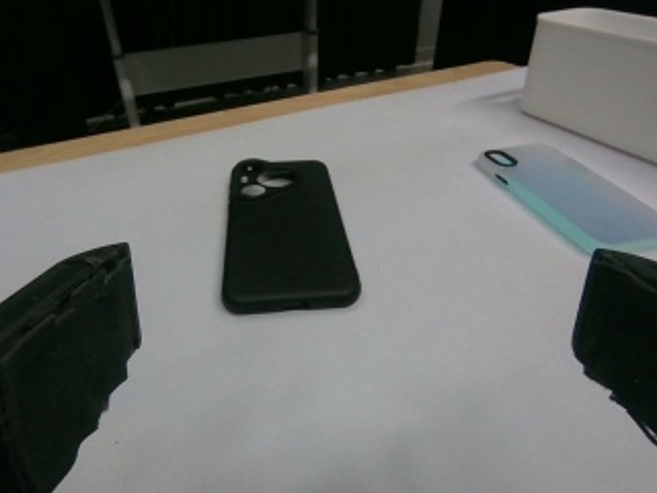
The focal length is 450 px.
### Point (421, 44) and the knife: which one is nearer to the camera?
I can't see the knife here.

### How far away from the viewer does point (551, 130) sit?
459 mm

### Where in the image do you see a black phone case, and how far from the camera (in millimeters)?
(286, 235), 284 mm

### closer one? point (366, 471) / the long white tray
point (366, 471)

